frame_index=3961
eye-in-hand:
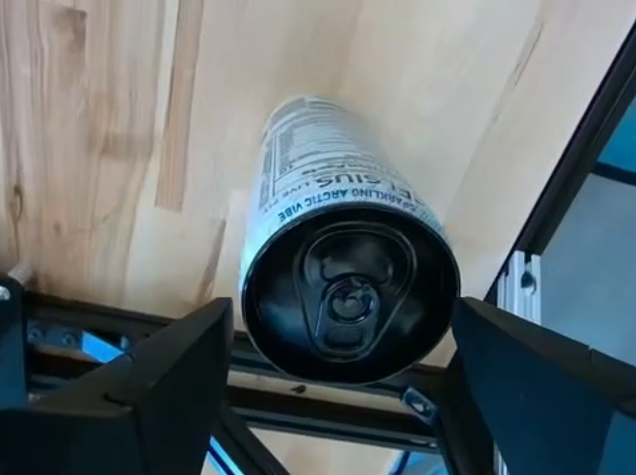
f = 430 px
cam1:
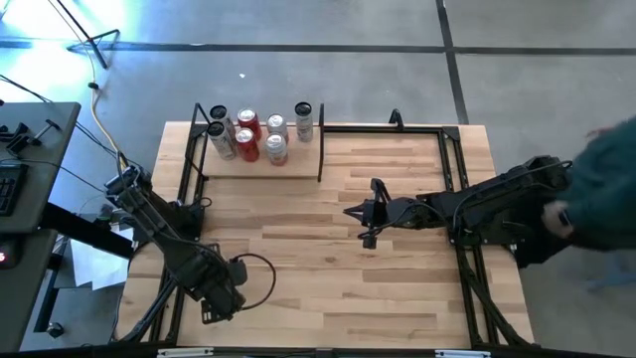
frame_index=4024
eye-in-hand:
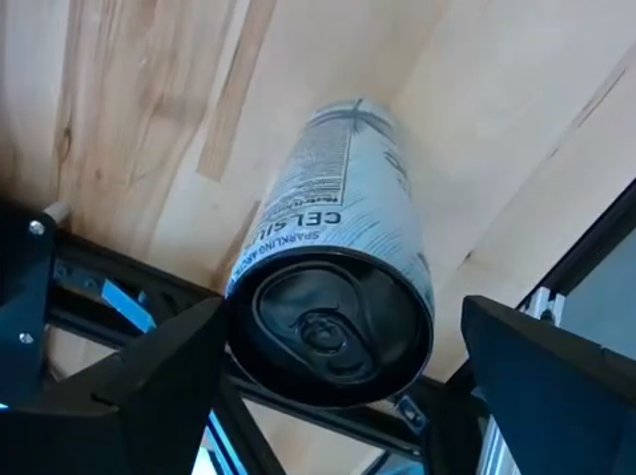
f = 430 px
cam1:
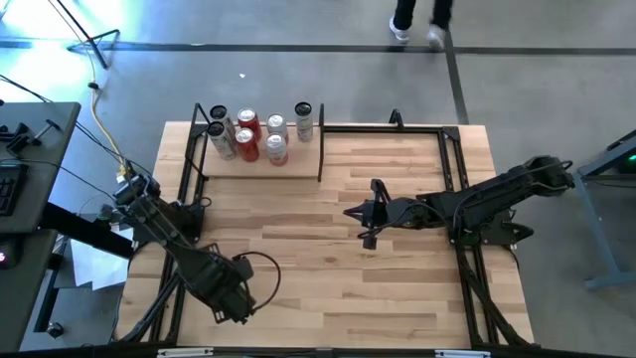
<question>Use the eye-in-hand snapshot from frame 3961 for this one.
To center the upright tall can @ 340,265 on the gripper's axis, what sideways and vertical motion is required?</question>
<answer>left by 0.3 cm and up by 1.4 cm</answer>
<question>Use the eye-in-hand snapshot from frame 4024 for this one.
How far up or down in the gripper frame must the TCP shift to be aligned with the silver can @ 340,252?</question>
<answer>up by 2.0 cm</answer>
